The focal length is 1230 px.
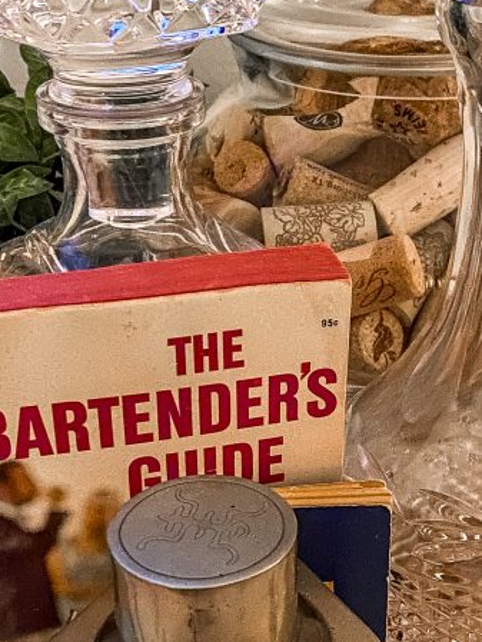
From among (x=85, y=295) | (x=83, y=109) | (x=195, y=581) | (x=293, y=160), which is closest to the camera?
(x=195, y=581)

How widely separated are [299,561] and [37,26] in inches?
7.6

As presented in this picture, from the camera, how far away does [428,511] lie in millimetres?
439

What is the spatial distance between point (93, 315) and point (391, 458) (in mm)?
145

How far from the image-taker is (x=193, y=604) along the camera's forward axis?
309mm

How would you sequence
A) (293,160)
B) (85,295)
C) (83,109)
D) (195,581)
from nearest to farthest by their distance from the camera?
(195,581) → (85,295) → (83,109) → (293,160)

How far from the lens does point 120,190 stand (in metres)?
0.45

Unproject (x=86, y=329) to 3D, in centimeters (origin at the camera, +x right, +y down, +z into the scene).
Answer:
(-5, 0, 36)

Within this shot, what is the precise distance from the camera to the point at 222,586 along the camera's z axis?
31 centimetres

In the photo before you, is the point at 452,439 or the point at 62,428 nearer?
the point at 62,428

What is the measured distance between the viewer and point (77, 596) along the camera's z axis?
0.40m

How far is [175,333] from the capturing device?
37 cm

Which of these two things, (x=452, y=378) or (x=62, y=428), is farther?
(x=452, y=378)

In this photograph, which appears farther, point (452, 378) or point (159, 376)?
point (452, 378)

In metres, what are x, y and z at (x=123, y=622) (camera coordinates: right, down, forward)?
(-0.03, 0.08, 0.33)

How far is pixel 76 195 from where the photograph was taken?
0.46 meters

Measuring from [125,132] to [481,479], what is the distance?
18 centimetres

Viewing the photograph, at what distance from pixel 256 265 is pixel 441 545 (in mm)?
126

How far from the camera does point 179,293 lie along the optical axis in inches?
14.5

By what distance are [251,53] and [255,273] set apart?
0.21 metres

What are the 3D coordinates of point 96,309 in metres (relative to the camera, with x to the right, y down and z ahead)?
(-0.04, 0.00, 0.36)

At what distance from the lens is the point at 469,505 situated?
44 cm

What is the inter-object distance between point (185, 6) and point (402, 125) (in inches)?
6.2
